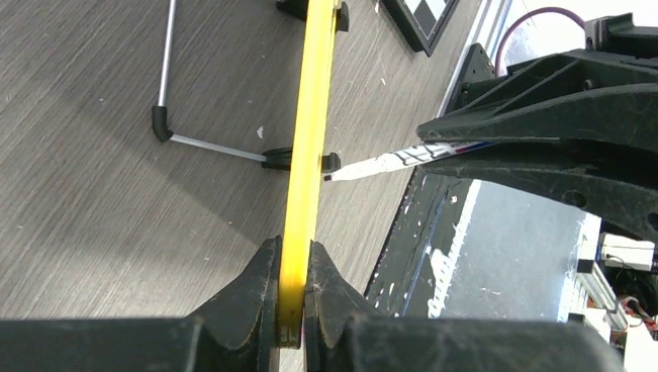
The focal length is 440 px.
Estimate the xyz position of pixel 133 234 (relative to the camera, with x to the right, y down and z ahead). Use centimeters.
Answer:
(-13.6, 3.3, 29.3)

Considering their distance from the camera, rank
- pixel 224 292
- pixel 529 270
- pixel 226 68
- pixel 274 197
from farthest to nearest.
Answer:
1. pixel 529 270
2. pixel 274 197
3. pixel 226 68
4. pixel 224 292

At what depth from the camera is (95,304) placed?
0.891ft

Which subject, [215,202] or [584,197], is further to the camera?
[215,202]

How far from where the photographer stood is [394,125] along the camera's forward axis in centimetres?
50.5

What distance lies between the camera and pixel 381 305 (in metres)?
0.468

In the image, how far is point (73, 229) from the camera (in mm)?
266

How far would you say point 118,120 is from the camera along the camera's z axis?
0.956 ft

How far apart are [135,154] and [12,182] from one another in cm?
7.7

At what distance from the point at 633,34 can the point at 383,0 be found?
0.340 meters

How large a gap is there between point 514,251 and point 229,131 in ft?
1.707

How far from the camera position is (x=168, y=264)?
1.012 feet

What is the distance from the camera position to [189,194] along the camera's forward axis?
32.4cm

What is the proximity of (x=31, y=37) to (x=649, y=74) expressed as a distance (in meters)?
0.317

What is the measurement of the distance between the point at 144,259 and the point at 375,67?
321mm

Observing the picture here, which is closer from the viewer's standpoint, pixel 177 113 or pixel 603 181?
pixel 603 181

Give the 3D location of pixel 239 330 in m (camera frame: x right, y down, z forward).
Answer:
(-0.015, 0.024, 0.072)

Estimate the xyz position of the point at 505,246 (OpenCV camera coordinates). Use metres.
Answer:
(0.264, 0.091, 0.672)

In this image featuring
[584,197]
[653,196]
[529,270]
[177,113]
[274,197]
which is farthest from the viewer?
[529,270]

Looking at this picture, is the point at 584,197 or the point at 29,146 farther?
the point at 29,146

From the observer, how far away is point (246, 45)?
370 millimetres

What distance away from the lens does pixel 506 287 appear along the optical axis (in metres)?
0.667
